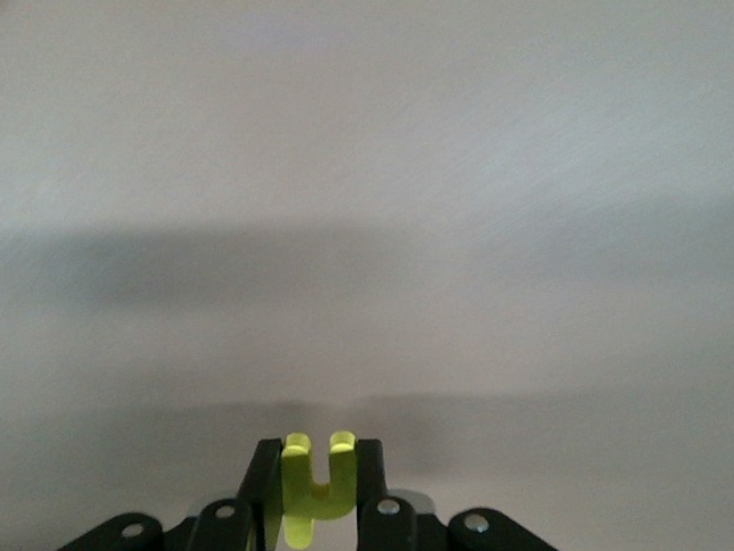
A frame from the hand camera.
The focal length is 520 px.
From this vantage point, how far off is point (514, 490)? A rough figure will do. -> 21 centimeters
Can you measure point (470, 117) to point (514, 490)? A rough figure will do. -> 15 centimeters
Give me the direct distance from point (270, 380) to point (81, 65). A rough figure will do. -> 14 centimeters
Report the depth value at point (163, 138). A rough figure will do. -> 19 centimeters
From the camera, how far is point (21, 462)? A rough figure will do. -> 20 centimeters
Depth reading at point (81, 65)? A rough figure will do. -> 19 centimeters
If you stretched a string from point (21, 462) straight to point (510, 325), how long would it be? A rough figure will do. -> 20 centimeters
